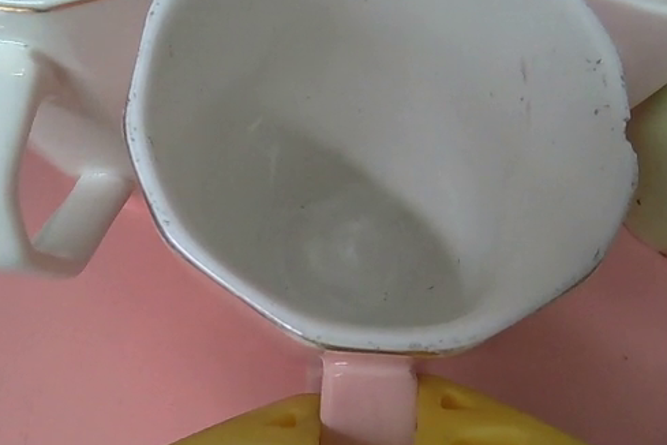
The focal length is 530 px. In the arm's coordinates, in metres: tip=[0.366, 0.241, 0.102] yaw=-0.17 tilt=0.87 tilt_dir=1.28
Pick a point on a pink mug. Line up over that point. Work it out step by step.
Pink mug: pixel (375, 115)
Going straight down, the gripper lands at: (358, 411)
Gap right in the picture ≈ 0.007 m
Gap up in the picture ≈ 0.068 m
Picture right, in the arm's axes = (cos(yaw), sin(yaw)) = (cos(-0.17), sin(-0.17)) = (0.986, -0.169)
Picture up, in the arm's axes = (-sin(yaw), cos(yaw)) = (0.169, 0.986)
Move = gap right * picture right + gap up * picture up = 0.007 * (0.986, -0.169) + 0.068 * (0.169, 0.986) = (0.018, 0.066) m
New position = tip + move = (0.366, 0.241) + (0.018, 0.066) = (0.384, 0.307) m
Distance to move = sqrt(0.018^2 + 0.066^2) = 0.068 m
Lined up before moving (within 0.02 m)? 0.068 >= 0.02, so no
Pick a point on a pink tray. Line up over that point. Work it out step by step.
Pink tray: pixel (36, 402)
Going straight down, the gripper lands at: (358, 411)
Gap right in the picture ≈ -0.087 m
Gap up in the picture ≈ 0.007 m
Picture right, in the arm's axes = (cos(yaw), sin(yaw)) = (cos(-0.17), sin(-0.17)) = (0.986, -0.169)
Picture up, in the arm's axes = (-sin(yaw), cos(yaw)) = (0.169, 0.986)
Move = gap right * picture right + gap up * picture up = -0.087 * (0.986, -0.169) + 0.007 * (0.169, 0.986) = (-0.085, 0.022) m
New position = tip + move = (0.366, 0.241) + (-0.085, 0.022) = (0.281, 0.263) m
Distance to move = sqrt((-0.085)^2 + 0.022^2) = 0.088 m
Lined up before moving (within 0.02 m)? 0.088 >= 0.02, so no
